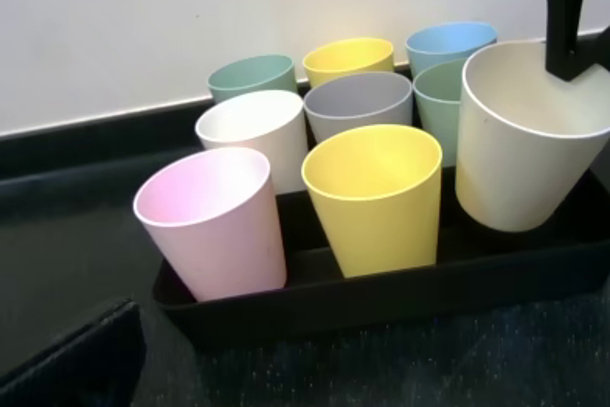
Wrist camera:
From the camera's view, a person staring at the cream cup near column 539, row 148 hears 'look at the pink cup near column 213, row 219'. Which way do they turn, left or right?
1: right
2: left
2: left
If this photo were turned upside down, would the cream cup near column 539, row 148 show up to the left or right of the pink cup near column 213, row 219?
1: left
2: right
1: left
